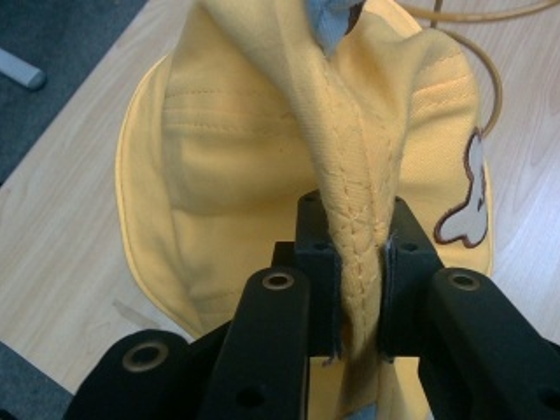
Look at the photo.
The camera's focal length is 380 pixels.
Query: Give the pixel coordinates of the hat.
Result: (363, 217)
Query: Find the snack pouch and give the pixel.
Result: not in view
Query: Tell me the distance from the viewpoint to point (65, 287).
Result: 38.0 centimetres
